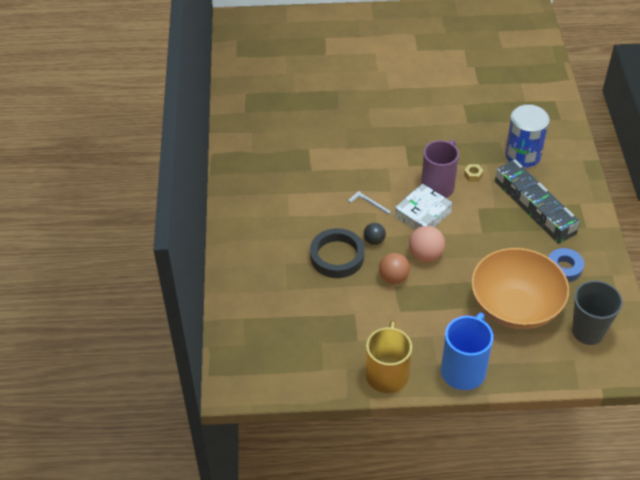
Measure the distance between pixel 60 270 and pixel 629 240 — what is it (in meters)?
1.70

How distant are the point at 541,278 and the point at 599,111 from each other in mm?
1775

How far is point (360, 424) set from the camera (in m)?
2.76

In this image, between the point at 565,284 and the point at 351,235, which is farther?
the point at 351,235

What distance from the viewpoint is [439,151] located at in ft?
6.74

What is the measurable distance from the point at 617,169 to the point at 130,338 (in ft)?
5.29

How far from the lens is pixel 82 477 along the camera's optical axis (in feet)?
8.76

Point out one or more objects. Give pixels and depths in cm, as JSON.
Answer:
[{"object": "nut", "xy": [474, 170], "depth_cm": 210.7}, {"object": "mug", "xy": [440, 167], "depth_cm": 199.7}]

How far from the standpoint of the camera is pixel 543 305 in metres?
1.89

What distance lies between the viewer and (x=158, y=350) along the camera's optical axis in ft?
9.58

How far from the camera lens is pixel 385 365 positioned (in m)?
1.72

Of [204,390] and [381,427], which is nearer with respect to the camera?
[204,390]

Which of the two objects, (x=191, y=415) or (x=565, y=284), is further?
(x=565, y=284)

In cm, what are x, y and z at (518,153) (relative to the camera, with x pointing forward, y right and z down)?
(208.9, 39.4, -17.2)

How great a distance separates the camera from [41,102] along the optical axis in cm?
358.0

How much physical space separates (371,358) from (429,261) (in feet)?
0.95

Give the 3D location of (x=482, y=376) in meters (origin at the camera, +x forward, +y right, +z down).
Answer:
(1.772, 0.274, 0.230)

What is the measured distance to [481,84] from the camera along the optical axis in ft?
7.49
